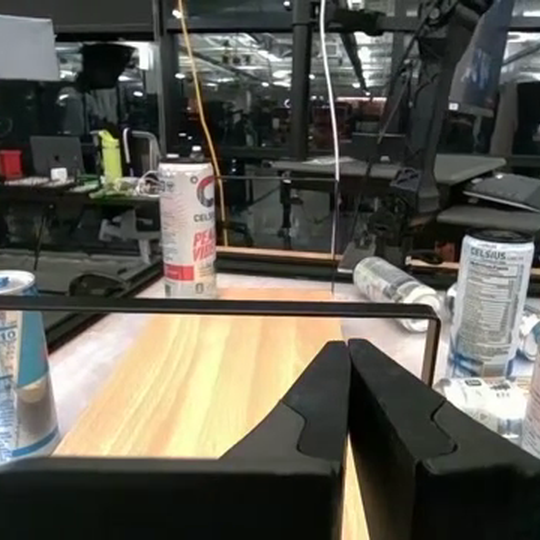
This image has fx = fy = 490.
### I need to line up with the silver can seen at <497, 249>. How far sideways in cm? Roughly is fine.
right 15

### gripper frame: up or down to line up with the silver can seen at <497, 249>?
down

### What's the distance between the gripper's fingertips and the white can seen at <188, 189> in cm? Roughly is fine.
41

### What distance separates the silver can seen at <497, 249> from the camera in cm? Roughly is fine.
38

